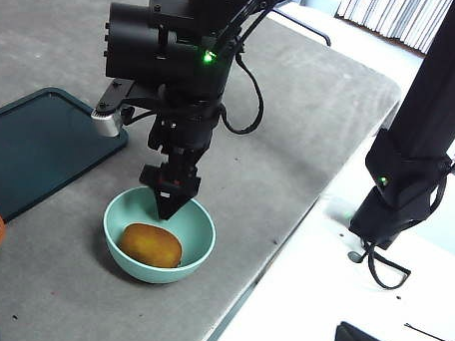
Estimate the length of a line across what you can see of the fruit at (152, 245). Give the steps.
Physical span ≈ 6.9 cm
Opposite edges: (121, 235), (181, 255)
Apparent span = √((181 − 121)² + (255 − 235)²) = 63 px
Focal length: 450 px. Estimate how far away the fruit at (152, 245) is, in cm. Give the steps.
Distance = focal length × physical span / apparent span = 450 × 6.9 / 63 = 49.3 cm
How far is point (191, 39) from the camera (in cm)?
37.4
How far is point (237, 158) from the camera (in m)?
0.675
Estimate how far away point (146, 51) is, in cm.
37.2
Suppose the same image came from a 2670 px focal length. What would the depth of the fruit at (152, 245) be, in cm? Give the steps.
Distance = focal length × physical span / apparent span = 2670 × 6.9 / 63 = 292.4 cm
